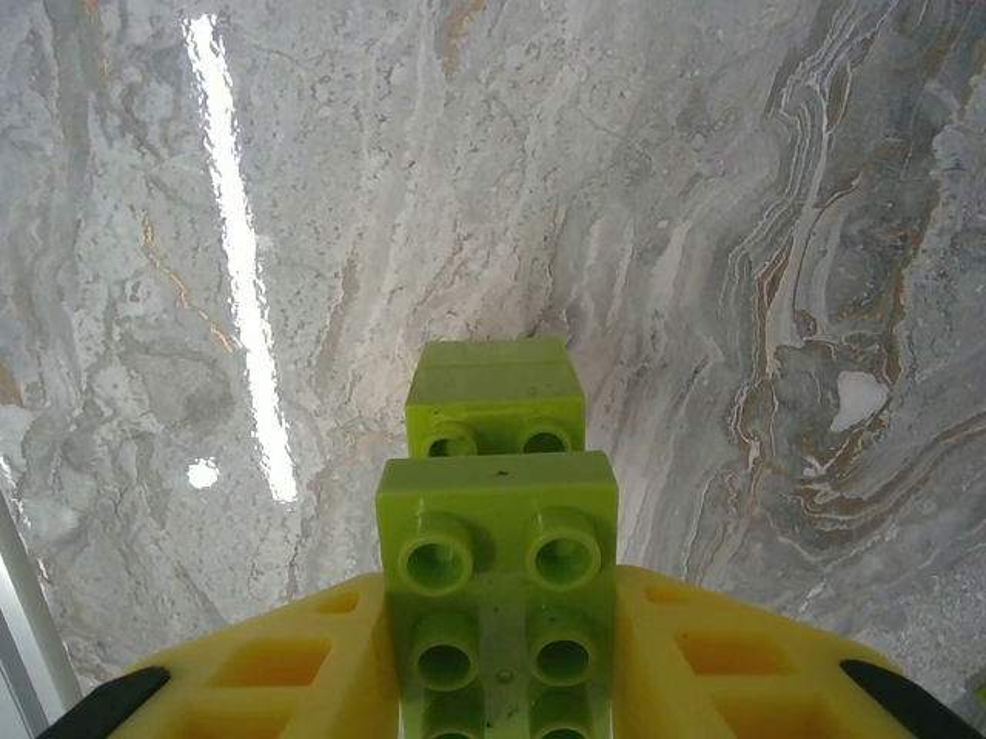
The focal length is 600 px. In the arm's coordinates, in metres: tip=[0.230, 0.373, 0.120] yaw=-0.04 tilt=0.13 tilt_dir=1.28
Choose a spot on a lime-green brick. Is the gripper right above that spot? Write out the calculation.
Lime-green brick: pixel (498, 542)
Spot straight below the gripper: (501, 597)
Gap right in the picture ≈ -0.001 m
Gap up in the picture ≈ 0.015 m
Picture right, in the arm's axes = (cos(yaw), sin(yaw)) = (cos(-0.04), sin(-0.04)) = (0.999, -0.040)
Picture up, in the arm's axes = (-sin(yaw), cos(yaw)) = (0.040, 0.999)
Move = gap right × picture right + gap up × picture up = -0.001 × (0.999, -0.040) + 0.015 × (0.040, 0.999) = (0.000, 0.015) m
New position = tip + move = (0.230, 0.373) + (0.000, 0.015) = (0.230, 0.388) m
Length of the move = √(0.000² + 0.015²) = 0.015 m
Lined up (within 0.02 m)? 0.015 < 0.02, so yes
